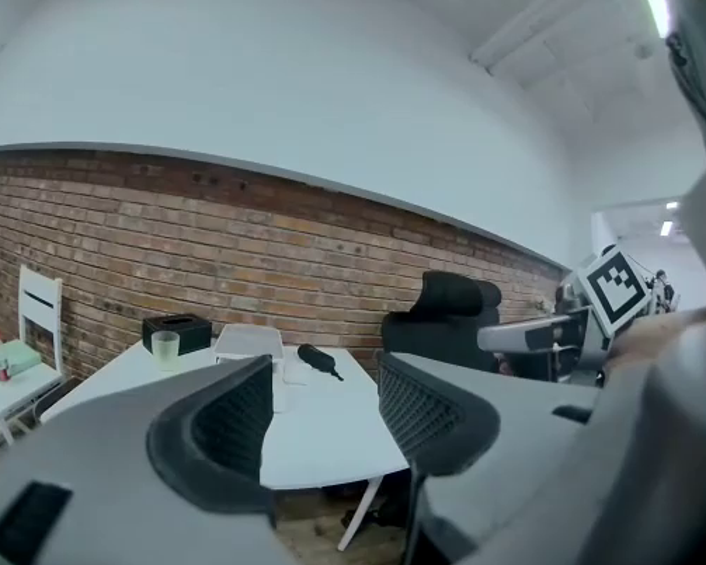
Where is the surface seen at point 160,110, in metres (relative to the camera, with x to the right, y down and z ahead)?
(-0.669, -0.598, 0.411)

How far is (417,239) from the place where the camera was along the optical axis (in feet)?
3.40

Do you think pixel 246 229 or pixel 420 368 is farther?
pixel 246 229

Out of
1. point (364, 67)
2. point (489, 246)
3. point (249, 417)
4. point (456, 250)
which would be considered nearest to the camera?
point (249, 417)

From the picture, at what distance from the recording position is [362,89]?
0.69m

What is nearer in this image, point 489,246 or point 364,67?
point 364,67

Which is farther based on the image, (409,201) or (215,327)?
(409,201)

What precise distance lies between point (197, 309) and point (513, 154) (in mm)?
2030

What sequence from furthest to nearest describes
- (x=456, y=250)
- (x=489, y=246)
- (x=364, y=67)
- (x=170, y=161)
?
(x=489, y=246) > (x=456, y=250) > (x=364, y=67) > (x=170, y=161)

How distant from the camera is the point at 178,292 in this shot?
653mm

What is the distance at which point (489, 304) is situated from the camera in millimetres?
1110

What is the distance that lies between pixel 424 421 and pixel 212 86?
1013mm

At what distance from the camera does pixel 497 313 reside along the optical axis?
1233 mm

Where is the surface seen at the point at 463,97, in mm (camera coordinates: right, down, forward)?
(716, -1083, 937)

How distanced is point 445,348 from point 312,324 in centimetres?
56.6

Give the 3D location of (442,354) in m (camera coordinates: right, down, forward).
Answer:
(0.373, 0.300, 0.852)

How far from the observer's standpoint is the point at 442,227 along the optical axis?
3.600 ft

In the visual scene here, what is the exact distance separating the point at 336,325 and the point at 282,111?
0.89 metres

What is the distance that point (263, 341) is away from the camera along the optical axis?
0.64 meters

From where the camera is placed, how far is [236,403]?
79mm

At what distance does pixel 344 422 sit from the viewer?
467 mm

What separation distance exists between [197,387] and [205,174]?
2.907 feet
